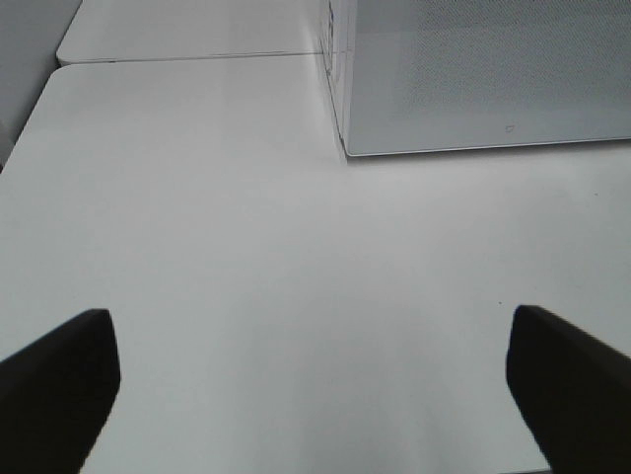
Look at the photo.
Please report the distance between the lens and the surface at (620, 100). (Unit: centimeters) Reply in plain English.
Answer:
The range from the camera to the surface at (620, 100) is 48.8 cm.
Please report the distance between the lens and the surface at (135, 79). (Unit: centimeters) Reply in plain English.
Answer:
The range from the camera to the surface at (135, 79) is 62.8 cm.
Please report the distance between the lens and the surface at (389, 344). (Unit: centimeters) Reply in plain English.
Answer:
The range from the camera to the surface at (389, 344) is 37.5 cm.
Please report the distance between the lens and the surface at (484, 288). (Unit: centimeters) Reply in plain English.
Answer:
The range from the camera to the surface at (484, 288) is 40.7 cm.
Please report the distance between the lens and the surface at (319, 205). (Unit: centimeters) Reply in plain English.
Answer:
The range from the camera to the surface at (319, 205) is 47.5 cm.
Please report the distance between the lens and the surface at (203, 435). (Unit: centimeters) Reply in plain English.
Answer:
The range from the camera to the surface at (203, 435) is 33.3 cm.
